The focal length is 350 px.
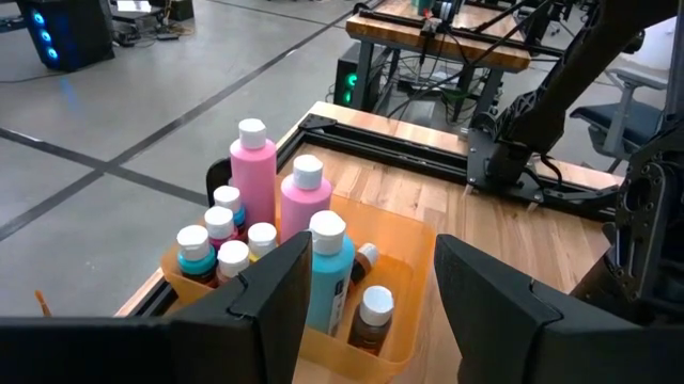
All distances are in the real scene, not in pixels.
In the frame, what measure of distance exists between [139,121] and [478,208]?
227.8cm

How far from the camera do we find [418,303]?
0.368 metres

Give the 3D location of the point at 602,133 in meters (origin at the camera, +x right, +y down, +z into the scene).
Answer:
(1.292, -0.306, 1.715)

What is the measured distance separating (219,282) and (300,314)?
256 mm

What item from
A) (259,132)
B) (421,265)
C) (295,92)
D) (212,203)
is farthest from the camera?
(295,92)

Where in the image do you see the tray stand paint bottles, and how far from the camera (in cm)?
(262,176), 37.5 cm

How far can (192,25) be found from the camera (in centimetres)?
375.5

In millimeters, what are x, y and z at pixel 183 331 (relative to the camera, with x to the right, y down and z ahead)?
(-18, 15, 38)

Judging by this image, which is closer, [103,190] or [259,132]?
[259,132]

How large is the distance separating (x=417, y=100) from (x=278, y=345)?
2.632 metres

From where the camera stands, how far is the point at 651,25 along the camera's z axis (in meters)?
0.326

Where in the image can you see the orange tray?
(401, 282)

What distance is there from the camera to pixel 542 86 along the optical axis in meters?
0.472

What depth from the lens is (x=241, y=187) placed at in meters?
0.378

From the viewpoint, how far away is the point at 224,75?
2855mm

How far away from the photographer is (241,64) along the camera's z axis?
3074 mm

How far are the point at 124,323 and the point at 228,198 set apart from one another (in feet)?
1.109

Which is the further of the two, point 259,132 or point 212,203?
point 212,203

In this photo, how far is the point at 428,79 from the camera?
2.547 meters
